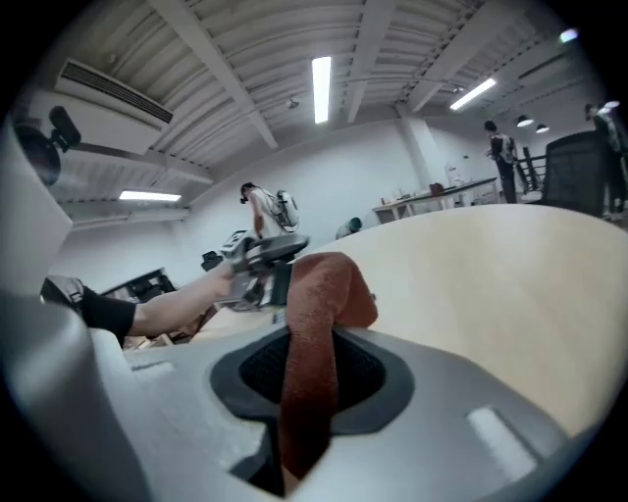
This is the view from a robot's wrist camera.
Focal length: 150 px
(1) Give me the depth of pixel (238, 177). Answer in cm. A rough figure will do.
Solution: Estimated at 308 centimetres.
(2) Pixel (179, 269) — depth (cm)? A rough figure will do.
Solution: Around 347 centimetres.
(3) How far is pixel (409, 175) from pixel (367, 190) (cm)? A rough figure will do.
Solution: It's about 118 centimetres.
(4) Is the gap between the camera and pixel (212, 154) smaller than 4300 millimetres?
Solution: Yep.
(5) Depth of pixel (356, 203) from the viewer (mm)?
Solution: Maybe 3133 millimetres.
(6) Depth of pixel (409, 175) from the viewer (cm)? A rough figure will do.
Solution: Looks like 294 centimetres.
